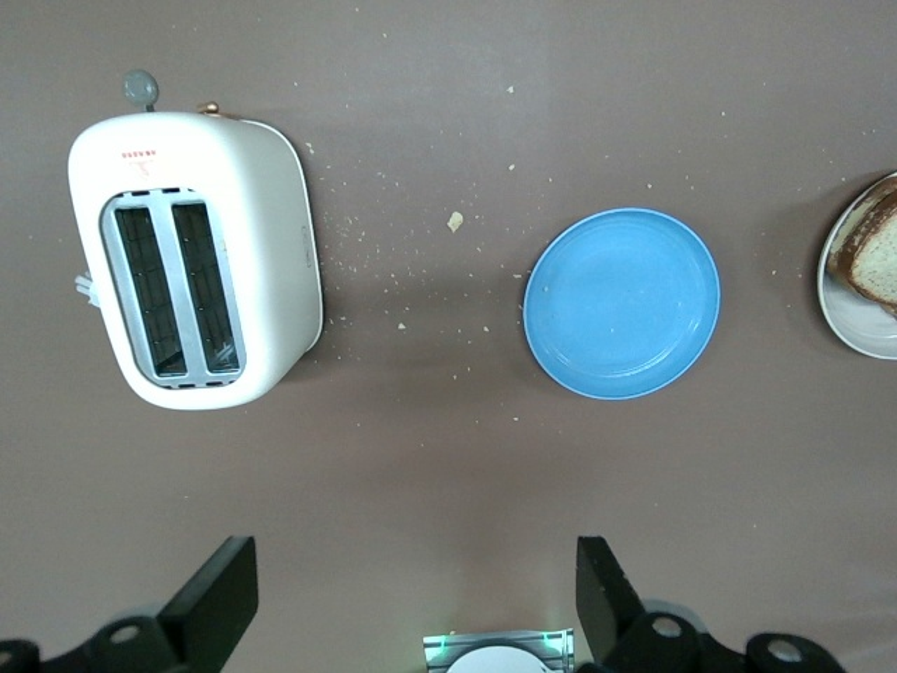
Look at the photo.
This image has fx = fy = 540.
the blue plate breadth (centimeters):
19.7
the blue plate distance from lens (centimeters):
56.3
